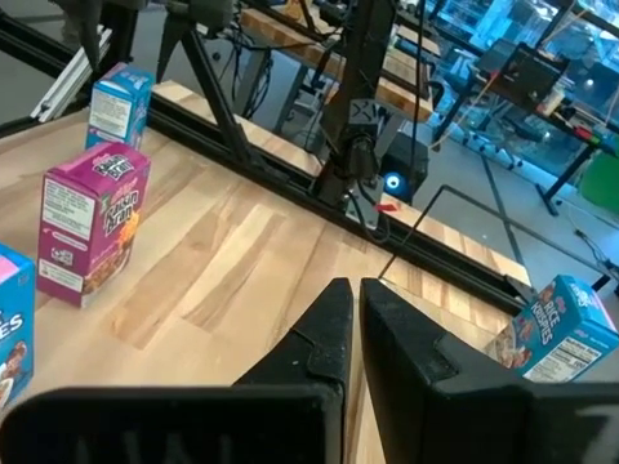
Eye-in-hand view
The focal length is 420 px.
**Question:** Which half of the frame is the better place to drop a tool that must not touch the pink Raisin Bran box at <96, 186>, left or right?
**Answer:** right

**Question:** If the robot grabbed at the view's centre and missed the pink Raisin Bran box at <96, 186>, which way should the next attempt move, right or left?
**Answer:** left

